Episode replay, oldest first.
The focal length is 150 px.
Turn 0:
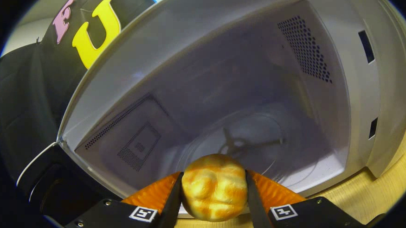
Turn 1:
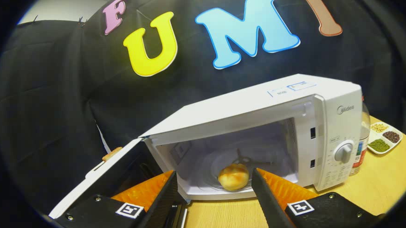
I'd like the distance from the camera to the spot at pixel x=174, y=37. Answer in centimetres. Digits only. 57.5
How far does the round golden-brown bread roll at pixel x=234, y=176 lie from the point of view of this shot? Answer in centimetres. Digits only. 26.9
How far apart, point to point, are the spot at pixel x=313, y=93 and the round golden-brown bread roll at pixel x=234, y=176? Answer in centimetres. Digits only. 22.1
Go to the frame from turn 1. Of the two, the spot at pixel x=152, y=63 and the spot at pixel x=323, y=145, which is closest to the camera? spot at pixel x=323, y=145
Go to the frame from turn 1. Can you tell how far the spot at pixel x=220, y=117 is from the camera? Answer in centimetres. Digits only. 19.1
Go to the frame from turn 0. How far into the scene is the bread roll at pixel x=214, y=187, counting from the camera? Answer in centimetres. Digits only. 10.5
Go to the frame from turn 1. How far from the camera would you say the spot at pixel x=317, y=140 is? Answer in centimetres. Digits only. 17.6
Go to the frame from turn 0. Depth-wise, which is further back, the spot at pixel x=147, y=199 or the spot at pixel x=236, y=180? spot at pixel x=236, y=180
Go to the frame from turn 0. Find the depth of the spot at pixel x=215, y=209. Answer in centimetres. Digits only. 9.5
